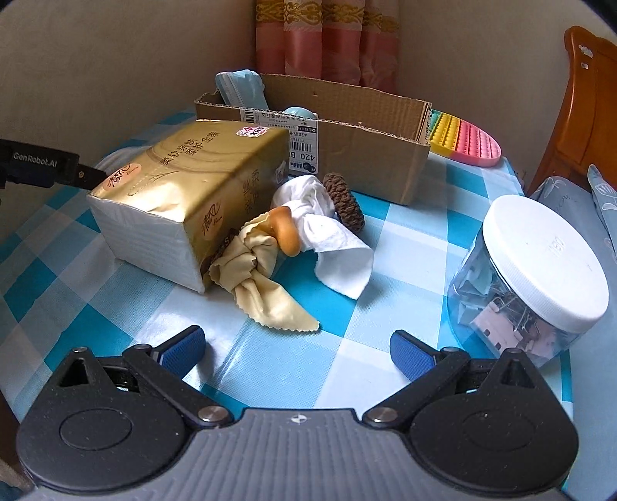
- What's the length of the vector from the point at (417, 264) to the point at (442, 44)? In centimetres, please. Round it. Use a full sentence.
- The distance separating the point at (417, 264) and the point at (442, 44) is roughly 102 centimeters.
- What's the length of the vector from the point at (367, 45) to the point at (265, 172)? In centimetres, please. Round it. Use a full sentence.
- The distance separating the point at (367, 45) and the point at (265, 172) is roughly 65 centimeters.
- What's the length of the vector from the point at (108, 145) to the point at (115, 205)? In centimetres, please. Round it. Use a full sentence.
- The distance separating the point at (108, 145) and the point at (115, 205) is roughly 29 centimeters.
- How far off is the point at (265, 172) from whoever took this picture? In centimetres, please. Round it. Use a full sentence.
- From the viewpoint of this photo, the point at (265, 172) is 20 centimeters away.
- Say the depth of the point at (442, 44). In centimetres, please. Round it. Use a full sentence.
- The z-distance from the camera to the point at (442, 44) is 70 centimeters.
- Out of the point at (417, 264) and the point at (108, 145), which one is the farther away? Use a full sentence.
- Ranking the point at (417, 264) and the point at (108, 145) by depth, the farther comes out as the point at (108, 145).
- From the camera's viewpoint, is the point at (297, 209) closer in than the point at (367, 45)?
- Yes
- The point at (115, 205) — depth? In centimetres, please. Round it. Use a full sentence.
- Relative to the camera, the point at (115, 205) sits at a depth of 14 centimeters.
